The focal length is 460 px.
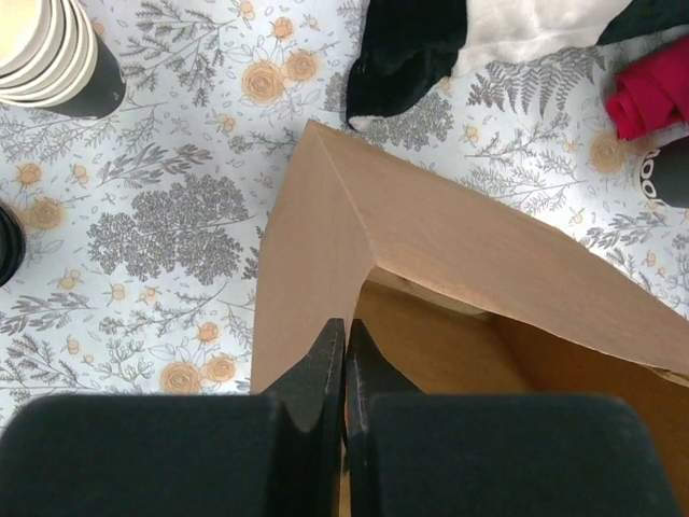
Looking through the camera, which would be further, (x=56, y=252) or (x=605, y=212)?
(x=605, y=212)

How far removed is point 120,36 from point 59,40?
158mm

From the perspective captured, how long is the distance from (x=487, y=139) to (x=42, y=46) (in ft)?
1.252

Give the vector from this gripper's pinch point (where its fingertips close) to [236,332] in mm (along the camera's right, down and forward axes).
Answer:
(-109, 54, 316)

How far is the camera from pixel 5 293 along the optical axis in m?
0.442

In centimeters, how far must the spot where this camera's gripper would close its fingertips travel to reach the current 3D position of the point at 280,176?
33.1

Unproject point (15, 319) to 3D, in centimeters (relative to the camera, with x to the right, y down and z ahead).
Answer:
(-31.4, 5.8, 44.5)

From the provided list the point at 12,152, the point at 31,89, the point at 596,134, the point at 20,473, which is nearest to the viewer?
the point at 20,473

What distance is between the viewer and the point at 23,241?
431 mm

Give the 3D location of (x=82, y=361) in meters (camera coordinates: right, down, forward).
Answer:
(-0.256, 0.101, 0.454)

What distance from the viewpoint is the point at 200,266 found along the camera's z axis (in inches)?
18.00

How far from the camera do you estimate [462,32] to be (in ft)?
1.207

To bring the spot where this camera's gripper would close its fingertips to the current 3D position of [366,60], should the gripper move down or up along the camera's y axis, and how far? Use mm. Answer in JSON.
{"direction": "up", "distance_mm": 203}

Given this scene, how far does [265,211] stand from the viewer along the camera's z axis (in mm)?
459

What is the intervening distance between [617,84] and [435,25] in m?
0.240

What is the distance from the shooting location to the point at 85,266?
44.7 cm

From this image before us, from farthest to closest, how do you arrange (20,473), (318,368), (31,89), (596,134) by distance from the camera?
(596,134)
(31,89)
(318,368)
(20,473)

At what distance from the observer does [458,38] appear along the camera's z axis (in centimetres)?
37.3

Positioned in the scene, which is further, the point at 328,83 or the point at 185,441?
the point at 328,83

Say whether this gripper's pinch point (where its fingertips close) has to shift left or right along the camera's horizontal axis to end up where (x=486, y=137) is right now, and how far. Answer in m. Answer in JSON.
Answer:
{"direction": "right", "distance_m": 0.145}

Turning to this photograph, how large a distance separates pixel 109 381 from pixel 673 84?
2.067 feet

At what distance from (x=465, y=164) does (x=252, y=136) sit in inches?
8.51

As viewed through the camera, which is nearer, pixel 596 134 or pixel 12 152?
pixel 12 152

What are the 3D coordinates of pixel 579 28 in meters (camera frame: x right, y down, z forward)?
(0.213, -0.208, 0.411)

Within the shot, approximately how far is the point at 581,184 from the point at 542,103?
96mm

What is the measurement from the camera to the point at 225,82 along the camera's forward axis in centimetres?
44.6

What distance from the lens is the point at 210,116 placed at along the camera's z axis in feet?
1.467
